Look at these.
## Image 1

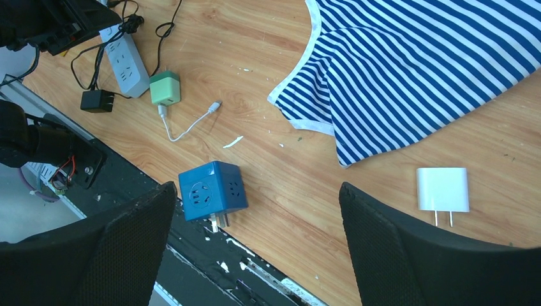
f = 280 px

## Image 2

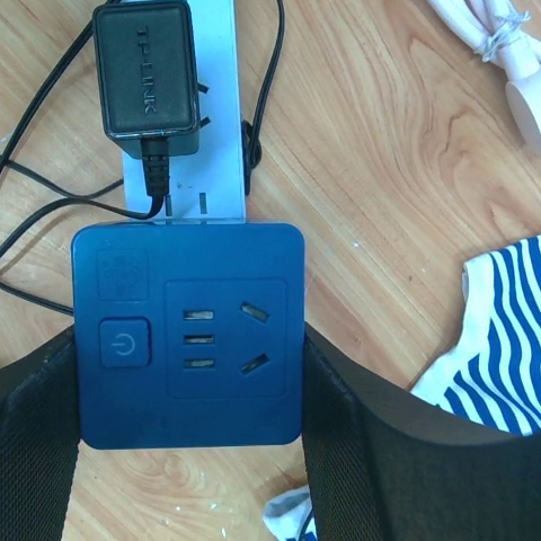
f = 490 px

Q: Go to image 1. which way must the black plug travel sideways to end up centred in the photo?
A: right
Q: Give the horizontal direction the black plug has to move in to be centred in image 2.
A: right
